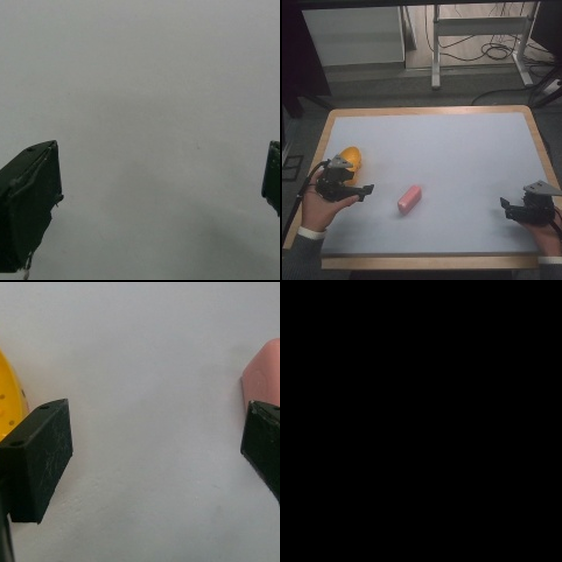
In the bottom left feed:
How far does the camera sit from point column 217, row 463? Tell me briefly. That's 0.204 m.
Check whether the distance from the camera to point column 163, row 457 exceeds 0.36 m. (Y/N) N.
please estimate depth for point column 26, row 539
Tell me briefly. Maybe 0.176 m.
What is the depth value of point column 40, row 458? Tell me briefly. 0.079 m.
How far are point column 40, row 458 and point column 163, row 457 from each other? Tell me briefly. roughly 0.135 m
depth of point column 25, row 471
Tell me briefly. I'd estimate 0.073 m.
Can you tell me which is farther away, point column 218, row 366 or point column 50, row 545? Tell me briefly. Point column 218, row 366, it's more distant.
